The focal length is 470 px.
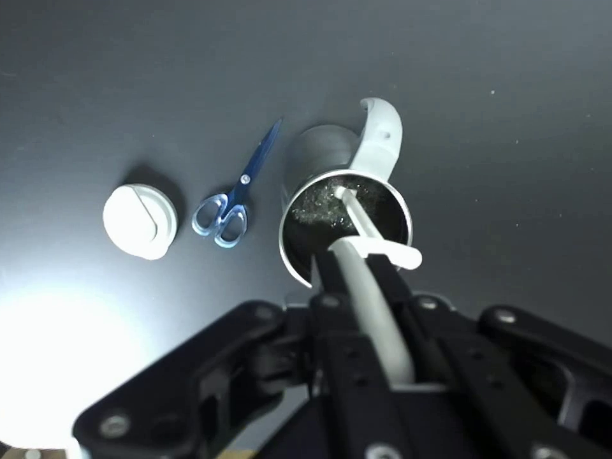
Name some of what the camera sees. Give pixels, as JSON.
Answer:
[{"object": "brush shaft", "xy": [362, 213]}]

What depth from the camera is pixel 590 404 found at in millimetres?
107

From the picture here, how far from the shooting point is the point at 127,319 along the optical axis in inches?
23.82

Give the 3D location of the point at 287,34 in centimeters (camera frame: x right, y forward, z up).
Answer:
(-1.9, 47.1, 19.6)

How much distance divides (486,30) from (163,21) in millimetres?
320

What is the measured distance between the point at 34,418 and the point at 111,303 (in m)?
0.26

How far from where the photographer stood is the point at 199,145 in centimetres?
51.5

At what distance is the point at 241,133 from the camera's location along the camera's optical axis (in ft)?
1.67

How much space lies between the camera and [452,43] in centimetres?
47.5

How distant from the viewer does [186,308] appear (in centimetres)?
59.7

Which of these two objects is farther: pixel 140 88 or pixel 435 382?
pixel 140 88

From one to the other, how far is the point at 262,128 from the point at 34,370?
479 mm

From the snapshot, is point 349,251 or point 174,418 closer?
point 174,418

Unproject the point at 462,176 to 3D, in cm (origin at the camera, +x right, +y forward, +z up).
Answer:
(17.0, 52.7, 5.8)

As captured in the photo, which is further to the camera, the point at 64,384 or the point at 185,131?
the point at 64,384

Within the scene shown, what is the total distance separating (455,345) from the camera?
104mm

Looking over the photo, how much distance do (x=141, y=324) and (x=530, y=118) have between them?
52.1 cm

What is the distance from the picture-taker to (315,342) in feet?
0.35
